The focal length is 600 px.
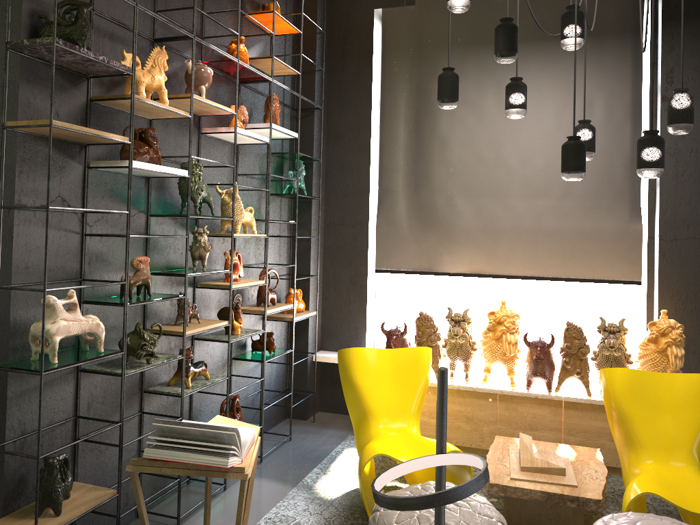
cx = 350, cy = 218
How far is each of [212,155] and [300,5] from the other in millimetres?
2047

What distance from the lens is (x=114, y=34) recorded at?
3192 mm

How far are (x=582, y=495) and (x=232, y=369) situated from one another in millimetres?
2454

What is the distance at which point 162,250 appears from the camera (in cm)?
361

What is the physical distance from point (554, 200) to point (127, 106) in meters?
3.40

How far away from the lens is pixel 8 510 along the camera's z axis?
8.59 feet

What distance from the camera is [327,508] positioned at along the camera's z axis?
3.60m

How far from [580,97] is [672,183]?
3.26 ft

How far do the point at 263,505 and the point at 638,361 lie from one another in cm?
268

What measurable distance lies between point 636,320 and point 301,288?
2.82 m

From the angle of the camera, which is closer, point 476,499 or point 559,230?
point 476,499

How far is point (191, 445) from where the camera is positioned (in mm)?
2805

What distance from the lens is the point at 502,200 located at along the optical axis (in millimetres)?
5103

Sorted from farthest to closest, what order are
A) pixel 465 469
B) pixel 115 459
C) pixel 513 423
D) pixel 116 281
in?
pixel 513 423 > pixel 465 469 > pixel 115 459 > pixel 116 281

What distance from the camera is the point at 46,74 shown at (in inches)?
109

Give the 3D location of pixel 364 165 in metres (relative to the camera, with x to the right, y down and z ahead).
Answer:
(0.13, -0.48, 5.50)

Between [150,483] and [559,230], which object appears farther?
[559,230]

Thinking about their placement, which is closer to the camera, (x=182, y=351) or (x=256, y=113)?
(x=182, y=351)

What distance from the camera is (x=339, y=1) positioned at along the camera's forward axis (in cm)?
563

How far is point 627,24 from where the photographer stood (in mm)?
4833

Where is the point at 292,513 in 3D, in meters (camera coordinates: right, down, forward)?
(-0.33, 1.72, 3.53)

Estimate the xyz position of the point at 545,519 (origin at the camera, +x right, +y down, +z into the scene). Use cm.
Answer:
(110, 168, 338)

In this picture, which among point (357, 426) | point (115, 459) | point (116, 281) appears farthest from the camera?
point (357, 426)
